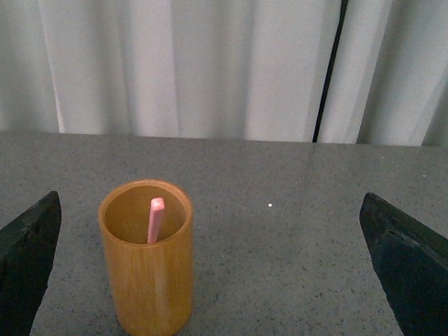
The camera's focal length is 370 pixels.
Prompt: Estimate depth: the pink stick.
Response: Approximately 211 millimetres.

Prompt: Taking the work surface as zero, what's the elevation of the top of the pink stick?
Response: Approximately 200 millimetres.

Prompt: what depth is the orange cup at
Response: Approximately 300 millimetres.

